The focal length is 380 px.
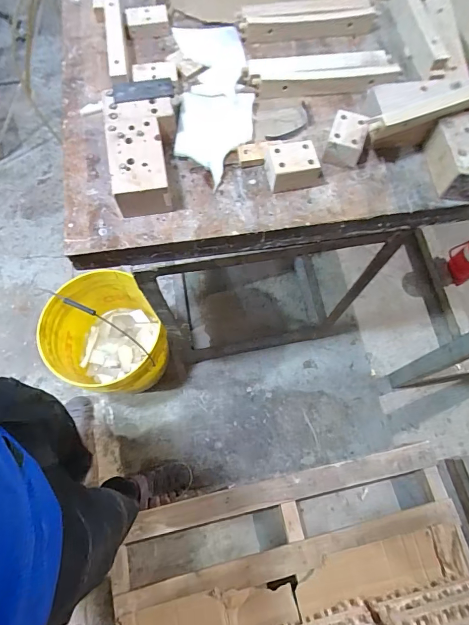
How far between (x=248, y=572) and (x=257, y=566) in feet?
0.10

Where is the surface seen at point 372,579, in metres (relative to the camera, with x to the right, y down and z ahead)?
(0.374, 0.725, 1.020)

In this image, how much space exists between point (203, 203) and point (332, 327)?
2.997 feet

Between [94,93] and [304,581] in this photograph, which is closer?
[94,93]

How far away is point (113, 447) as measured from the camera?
48.80 inches

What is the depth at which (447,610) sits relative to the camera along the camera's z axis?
0.88 meters

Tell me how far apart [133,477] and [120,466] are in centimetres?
8.6

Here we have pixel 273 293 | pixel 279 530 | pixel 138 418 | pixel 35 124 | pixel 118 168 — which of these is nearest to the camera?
pixel 118 168

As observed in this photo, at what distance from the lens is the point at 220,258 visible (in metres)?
0.64

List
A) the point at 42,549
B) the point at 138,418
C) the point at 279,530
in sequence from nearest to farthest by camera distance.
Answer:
the point at 42,549 → the point at 279,530 → the point at 138,418

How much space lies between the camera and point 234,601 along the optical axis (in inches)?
40.49

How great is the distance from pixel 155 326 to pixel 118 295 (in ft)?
0.50

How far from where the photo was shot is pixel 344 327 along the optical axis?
4.526 ft

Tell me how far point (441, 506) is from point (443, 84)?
1.06 meters

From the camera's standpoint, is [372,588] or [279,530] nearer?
[372,588]

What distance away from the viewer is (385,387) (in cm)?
130.3

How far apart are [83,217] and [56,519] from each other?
0.42m

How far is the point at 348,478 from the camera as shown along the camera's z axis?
3.645ft

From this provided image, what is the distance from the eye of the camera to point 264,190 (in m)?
0.62

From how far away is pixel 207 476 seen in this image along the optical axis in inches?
47.88

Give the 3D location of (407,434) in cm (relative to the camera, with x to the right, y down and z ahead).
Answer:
(57.4, 40.4, 124.8)

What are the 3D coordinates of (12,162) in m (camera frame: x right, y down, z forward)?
(-0.948, -0.643, 1.607)

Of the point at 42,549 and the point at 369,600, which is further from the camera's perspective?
the point at 369,600
